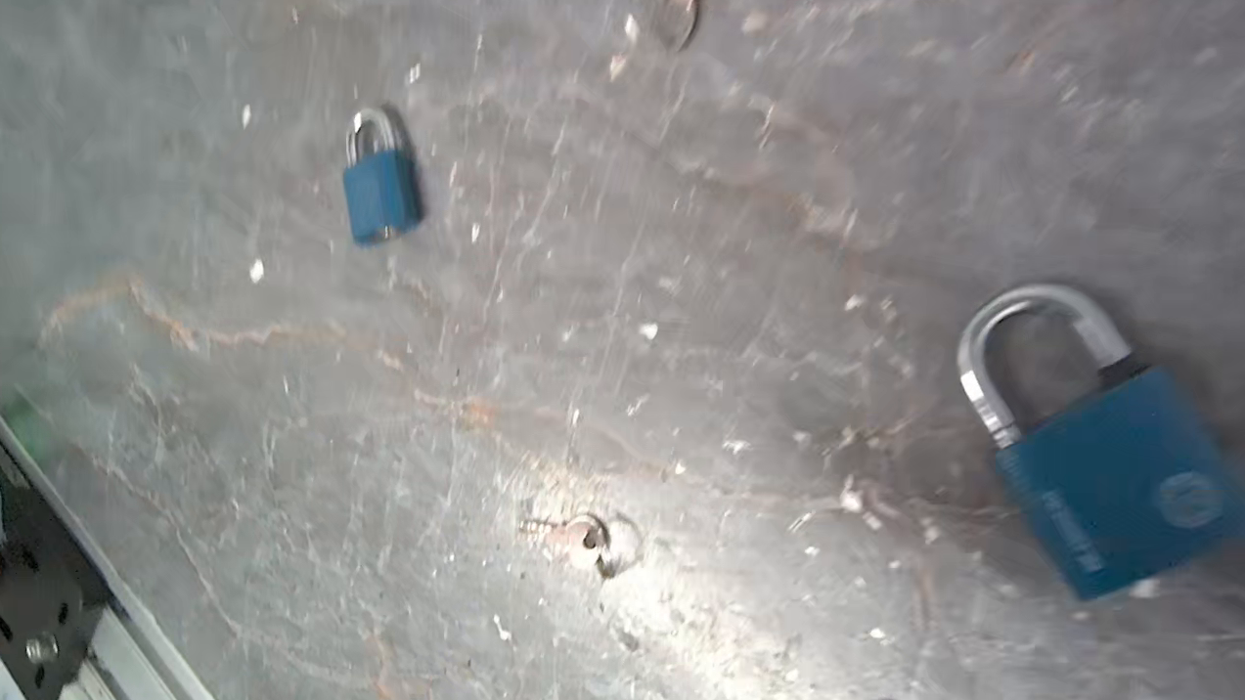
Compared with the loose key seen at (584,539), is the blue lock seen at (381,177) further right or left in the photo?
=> left
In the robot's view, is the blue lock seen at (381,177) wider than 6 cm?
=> nope
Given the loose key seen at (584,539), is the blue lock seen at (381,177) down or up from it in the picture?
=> up
